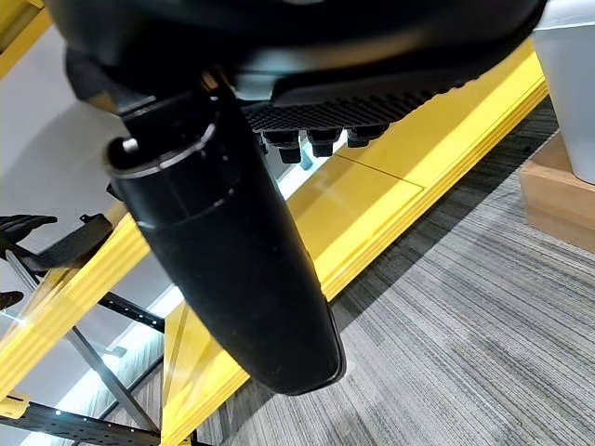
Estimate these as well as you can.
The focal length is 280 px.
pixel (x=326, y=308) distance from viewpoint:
9.6 centimeters
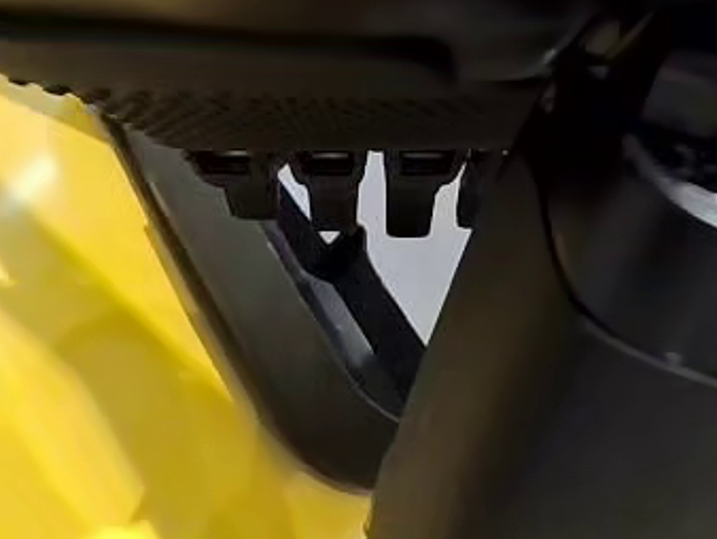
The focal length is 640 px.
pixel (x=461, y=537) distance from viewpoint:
7.3 centimeters
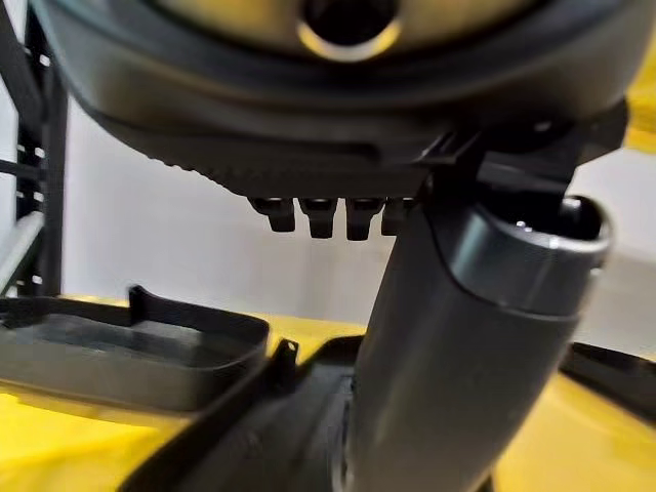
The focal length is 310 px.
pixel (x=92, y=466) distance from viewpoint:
12.8 centimeters
